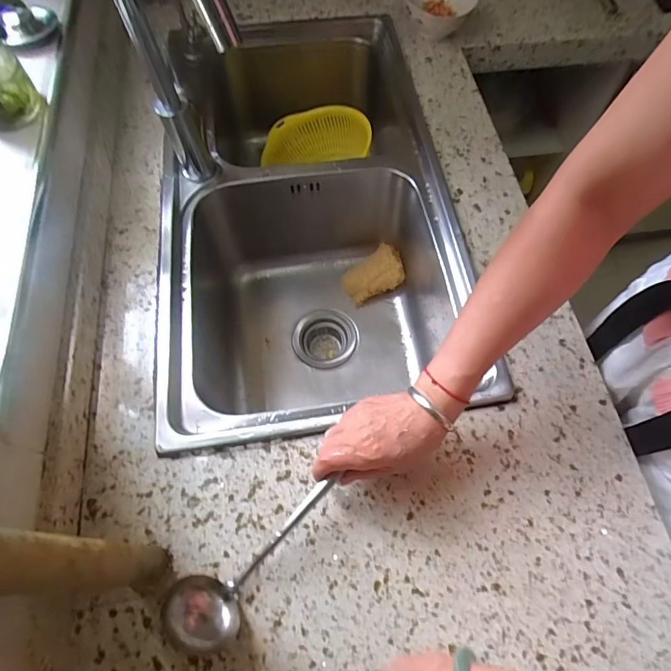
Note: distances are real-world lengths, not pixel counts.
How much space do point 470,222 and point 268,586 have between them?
506mm

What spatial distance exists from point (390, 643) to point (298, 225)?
0.60 m

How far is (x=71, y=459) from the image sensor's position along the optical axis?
442 mm

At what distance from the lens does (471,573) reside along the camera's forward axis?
1.336ft

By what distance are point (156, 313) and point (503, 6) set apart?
856mm

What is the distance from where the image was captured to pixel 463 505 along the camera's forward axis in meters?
0.43

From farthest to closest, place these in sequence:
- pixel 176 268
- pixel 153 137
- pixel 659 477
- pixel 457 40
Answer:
pixel 457 40 → pixel 153 137 → pixel 176 268 → pixel 659 477

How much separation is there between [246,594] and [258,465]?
118 millimetres

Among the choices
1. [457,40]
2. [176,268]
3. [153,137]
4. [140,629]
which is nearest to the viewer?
[140,629]

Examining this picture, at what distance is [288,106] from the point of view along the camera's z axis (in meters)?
0.91

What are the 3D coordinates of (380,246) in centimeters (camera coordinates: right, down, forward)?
(8.2, -16.1, 78.1)

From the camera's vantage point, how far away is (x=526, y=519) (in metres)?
0.43

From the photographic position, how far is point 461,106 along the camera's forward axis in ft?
2.31

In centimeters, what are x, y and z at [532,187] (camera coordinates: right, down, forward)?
(57.6, -43.0, 123.7)

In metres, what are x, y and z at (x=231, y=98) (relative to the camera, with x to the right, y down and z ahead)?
(-0.198, -0.455, 0.849)

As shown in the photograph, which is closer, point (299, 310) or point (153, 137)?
point (153, 137)

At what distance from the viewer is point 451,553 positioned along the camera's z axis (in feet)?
1.36

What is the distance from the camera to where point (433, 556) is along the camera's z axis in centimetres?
41.6

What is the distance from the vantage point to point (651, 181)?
285mm

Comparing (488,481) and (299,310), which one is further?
(299,310)

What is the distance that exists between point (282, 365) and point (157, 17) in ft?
2.24

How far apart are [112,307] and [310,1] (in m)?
0.70
